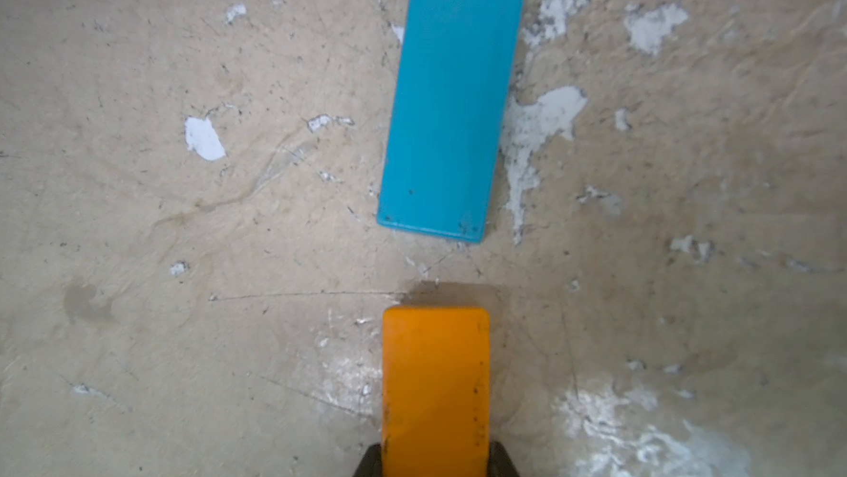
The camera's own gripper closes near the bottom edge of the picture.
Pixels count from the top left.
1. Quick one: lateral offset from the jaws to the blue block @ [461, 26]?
It comes to 0.7 cm right.
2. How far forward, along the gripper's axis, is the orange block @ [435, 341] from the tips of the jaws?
It's 0.8 cm.
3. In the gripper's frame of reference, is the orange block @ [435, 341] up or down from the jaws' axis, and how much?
A correction of 3.5 cm up.
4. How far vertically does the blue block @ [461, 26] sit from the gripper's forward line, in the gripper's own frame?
Nudge it 10.5 cm up.
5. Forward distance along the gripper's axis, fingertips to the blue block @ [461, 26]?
About 3.7 cm.
